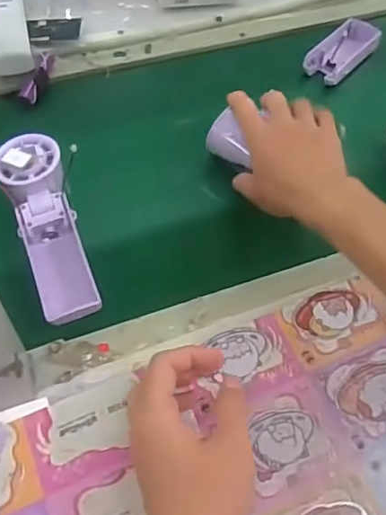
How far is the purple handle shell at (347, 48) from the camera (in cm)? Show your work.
Edge pixels: (308, 76), (367, 22)
True span ~ 9.7 cm
Apparent span = sqrt((367 - 308)**2 + (76 - 22)**2) = 80 px
Focal length ~ 550 px
Depth = focal length * true span / apparent span = 550 * 9.7 / 80 = 66.7 cm
